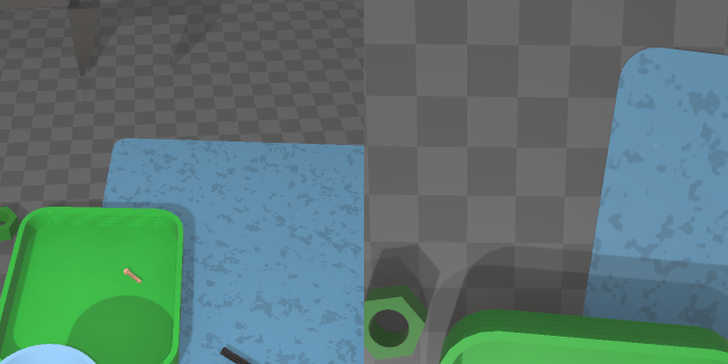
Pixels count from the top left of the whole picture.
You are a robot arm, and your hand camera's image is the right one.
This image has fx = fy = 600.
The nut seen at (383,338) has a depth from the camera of 9.6 in.
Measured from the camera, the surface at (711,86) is 9.5 in away.
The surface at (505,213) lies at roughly 9.7 in from the camera.
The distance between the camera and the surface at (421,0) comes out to 8.9 in.
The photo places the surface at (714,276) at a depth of 10.2 in.
